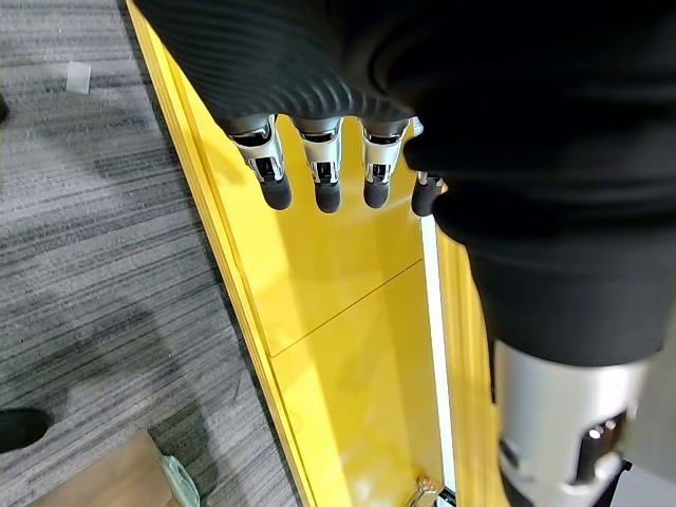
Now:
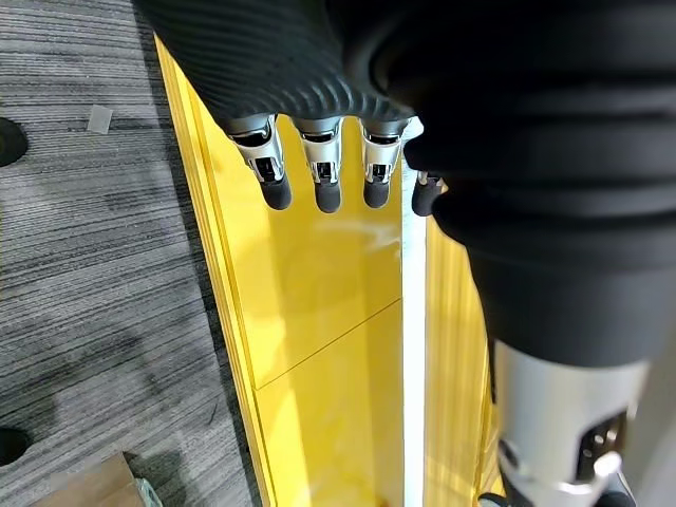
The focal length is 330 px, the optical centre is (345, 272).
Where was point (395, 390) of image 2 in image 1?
[427, 357]
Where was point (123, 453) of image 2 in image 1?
[148, 431]
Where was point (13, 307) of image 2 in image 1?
[14, 285]
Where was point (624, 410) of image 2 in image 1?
on the gripper
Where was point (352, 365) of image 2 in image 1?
[377, 331]
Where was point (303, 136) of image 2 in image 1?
on the gripper
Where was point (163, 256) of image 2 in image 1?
[164, 225]
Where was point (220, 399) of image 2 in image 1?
[243, 374]
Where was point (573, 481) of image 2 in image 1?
on the gripper
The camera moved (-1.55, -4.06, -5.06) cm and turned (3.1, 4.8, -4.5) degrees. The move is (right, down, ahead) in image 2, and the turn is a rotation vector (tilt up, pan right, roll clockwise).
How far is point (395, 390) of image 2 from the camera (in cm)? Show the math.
In image 1: (427, 357)
Lens distortion: small
Without the rotation = (427, 357) rotated by (-3.1, -4.8, 4.5) degrees = (392, 380)
Disparity in y = 380 - 390 = -10 px
Pixels from centre = 380 - 272 = 108 px
Depth = (focal length * move down - pixels from centre * move ahead) / disparity = (330 * (-4.06) - 108 * (-5.06)) / (-10) = (-1339.8 - (-546.48)) / (-10) = -793.32 / (-10) = 79.3 cm
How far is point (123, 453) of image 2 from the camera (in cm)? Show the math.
In image 1: (148, 431)
Lens distortion: small
Without the rotation = (148, 431) rotated by (-3.1, -4.8, 4.5) degrees = (88, 445)
Disparity in x = 88 - 123 = -35 px
Pixels from centre = 88 - 345 = -257 px
Depth = (focal length * move right - pixels from centre * move ahead) / disparity = (330 * (-1.55) - (-257) * (-5.06)) / (-35) = (-511.5 - 1300.42) / (-35) = -1811.92 / (-35) = 51.8 cm
